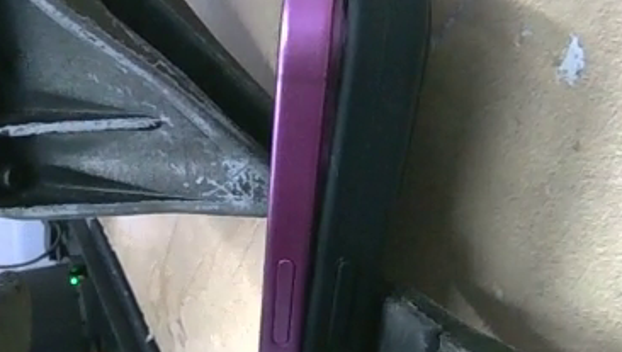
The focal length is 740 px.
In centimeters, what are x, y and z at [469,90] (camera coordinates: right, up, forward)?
(3.0, 1.6, 14.8)

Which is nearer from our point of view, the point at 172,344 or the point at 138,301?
the point at 172,344

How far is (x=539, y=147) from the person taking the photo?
135 mm

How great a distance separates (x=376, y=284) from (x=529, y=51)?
49 millimetres

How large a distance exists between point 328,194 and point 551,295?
0.043m

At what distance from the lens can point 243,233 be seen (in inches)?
9.83

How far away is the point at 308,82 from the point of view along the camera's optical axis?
0.126 m

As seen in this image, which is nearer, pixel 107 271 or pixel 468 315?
pixel 468 315

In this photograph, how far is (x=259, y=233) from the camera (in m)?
0.238

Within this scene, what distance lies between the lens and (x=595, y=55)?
123 mm

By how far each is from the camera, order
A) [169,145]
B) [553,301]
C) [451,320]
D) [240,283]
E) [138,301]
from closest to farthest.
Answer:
1. [451,320]
2. [553,301]
3. [169,145]
4. [240,283]
5. [138,301]

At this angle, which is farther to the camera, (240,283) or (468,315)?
(240,283)

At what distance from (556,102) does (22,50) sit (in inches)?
4.86

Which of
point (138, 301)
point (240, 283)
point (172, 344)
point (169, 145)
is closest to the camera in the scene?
point (169, 145)

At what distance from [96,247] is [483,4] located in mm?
333

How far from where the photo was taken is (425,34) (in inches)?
5.09

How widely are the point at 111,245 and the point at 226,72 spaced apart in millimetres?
244

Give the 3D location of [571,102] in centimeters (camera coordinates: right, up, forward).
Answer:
(4.2, 1.2, 12.8)

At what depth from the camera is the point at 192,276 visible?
299mm

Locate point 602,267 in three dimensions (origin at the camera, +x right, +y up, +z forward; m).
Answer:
(0.047, -0.015, 0.127)

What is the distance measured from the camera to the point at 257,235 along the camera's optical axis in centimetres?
24.0

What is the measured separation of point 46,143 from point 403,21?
10.6 centimetres

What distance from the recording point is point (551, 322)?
5.41 inches
